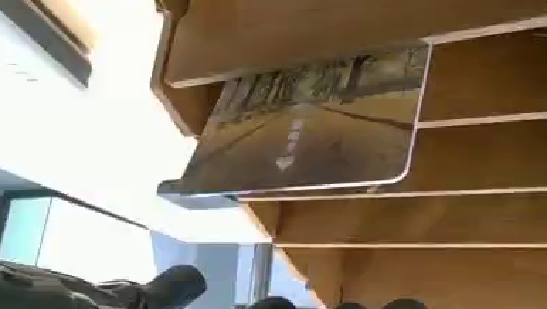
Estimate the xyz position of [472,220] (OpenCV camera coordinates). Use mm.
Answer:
(59, 20, 183)

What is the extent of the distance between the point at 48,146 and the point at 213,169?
0.39 metres

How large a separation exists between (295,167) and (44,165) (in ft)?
1.55

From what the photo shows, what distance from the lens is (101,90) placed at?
37.0 centimetres

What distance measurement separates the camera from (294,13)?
0.15 metres

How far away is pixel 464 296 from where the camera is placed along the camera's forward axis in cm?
22.5

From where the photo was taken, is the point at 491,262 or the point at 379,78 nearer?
the point at 379,78

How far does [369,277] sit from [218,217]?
422 mm

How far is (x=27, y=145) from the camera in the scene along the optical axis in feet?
1.63

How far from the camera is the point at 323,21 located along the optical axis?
14.9cm

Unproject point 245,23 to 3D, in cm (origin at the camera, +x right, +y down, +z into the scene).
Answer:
(-0.7, -3.5, 16.3)

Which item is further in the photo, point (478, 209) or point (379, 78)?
point (478, 209)

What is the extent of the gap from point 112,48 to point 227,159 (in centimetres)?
20.4

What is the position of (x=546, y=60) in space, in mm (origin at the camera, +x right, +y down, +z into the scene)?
(64, -22, 144)

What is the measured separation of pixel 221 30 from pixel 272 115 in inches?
1.44

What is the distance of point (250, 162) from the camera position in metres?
0.14

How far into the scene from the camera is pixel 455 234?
18.3 cm

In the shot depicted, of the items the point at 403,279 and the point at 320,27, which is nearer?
the point at 320,27

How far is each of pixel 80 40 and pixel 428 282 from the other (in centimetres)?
20.7

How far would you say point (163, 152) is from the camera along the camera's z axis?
1.564 ft

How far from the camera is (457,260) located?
0.763 feet
